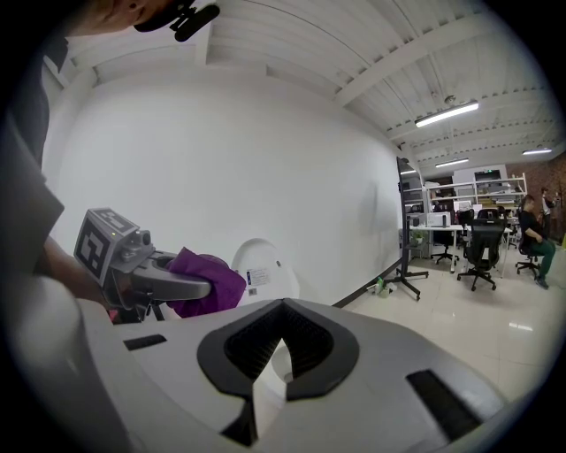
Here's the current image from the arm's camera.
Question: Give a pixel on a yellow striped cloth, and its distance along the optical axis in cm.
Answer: No yellow striped cloth visible.

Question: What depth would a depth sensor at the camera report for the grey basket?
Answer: No grey basket visible.

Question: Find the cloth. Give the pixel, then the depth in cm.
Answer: <225, 287>, 16.6 cm

